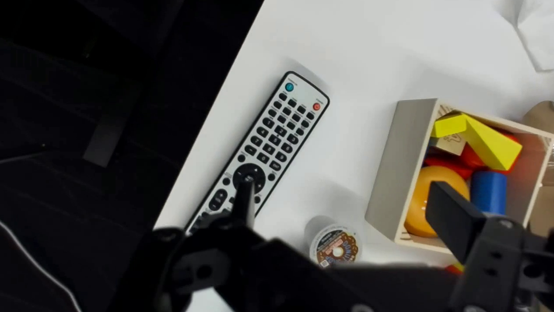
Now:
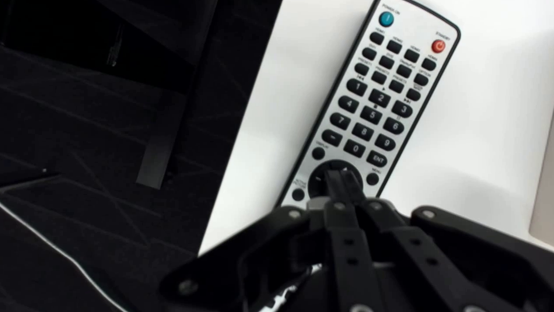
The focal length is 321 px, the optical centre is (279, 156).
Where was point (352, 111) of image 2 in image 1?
[264, 136]
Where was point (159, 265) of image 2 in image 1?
[95, 239]
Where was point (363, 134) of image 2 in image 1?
[268, 150]
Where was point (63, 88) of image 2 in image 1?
[15, 57]
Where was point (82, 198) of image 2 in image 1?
[22, 168]
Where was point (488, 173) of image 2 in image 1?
[344, 181]
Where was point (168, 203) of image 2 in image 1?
[112, 182]
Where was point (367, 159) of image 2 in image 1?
[270, 165]
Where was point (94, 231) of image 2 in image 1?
[31, 201]
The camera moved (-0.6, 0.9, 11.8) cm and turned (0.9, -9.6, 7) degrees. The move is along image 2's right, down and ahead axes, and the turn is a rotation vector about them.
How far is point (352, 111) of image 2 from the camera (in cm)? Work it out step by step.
In image 1: (264, 136)
Lens distortion: small
Corrected for the turn = (264, 136) rotated by (-0.9, 9.6, -7) degrees = (316, 140)
Disparity in x = 316 - 352 = -36 px
Pixels from centre = 316 - 279 = 37 px
Depth = (focal length × move right - pixels from centre × move ahead) / disparity = (321 × (-0.6) - 37 × 11.8) / (-36) = (-192.6 - 436.6) / (-36) = -629.2 / (-36) = 17.5 cm
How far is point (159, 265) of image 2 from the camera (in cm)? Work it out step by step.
In image 1: (95, 239)
Lens distortion: small
Corrected for the turn = (95, 239) rotated by (-0.9, 9.6, -7) degrees = (171, 255)
Disparity in x = 171 - 159 = 12 px
Pixels from centre = 171 - 279 = -108 px
Depth = (focal length × move right - pixels from centre × move ahead) / disparity = (321 × (-0.6) - (-108) × 11.8) / 12 = (-192.6 - (-1274.4)) / 12 = 1081.8 / 12 = 90.1 cm
